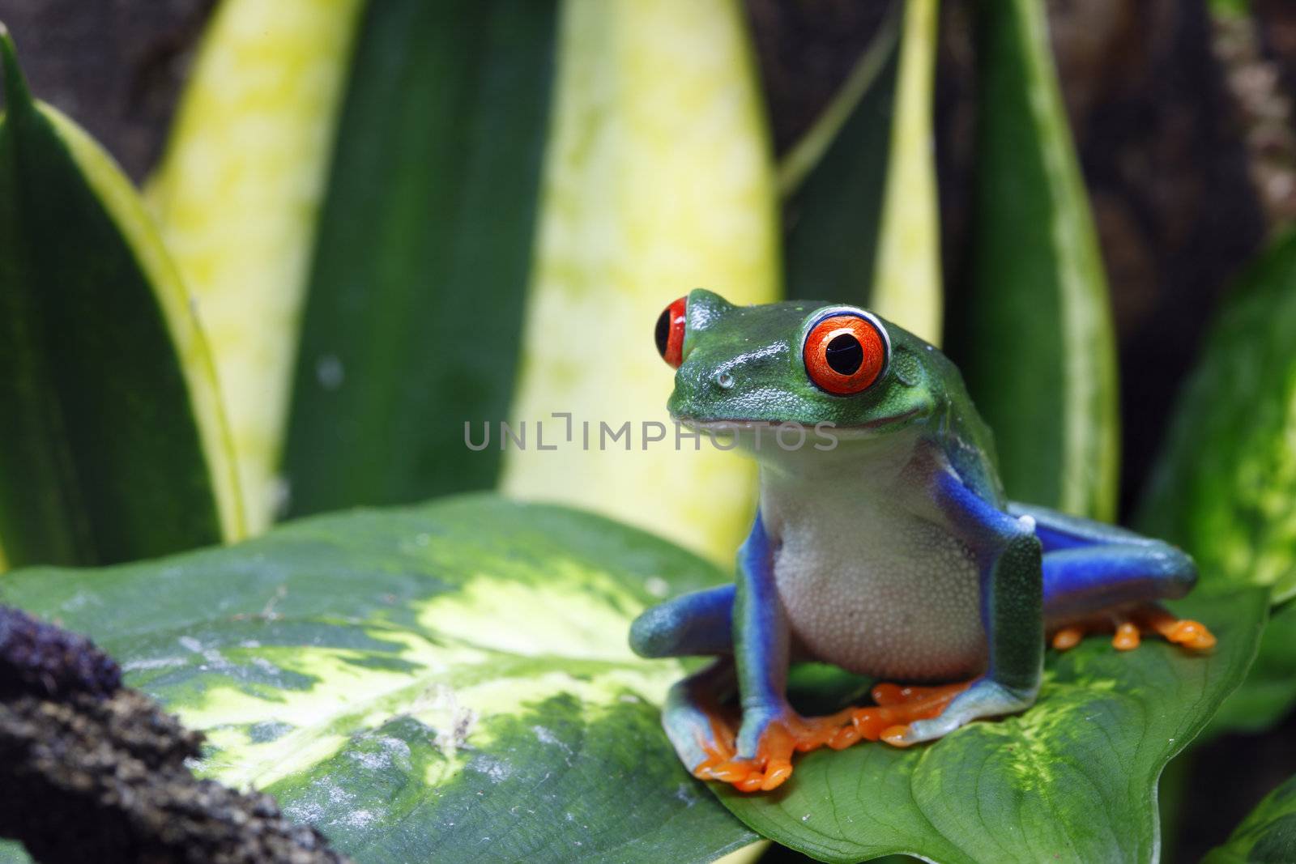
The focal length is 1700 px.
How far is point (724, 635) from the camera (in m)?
0.15
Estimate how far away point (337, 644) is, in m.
0.14
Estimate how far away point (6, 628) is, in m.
0.10
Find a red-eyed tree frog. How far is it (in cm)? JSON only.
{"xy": [874, 544], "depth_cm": 14.1}
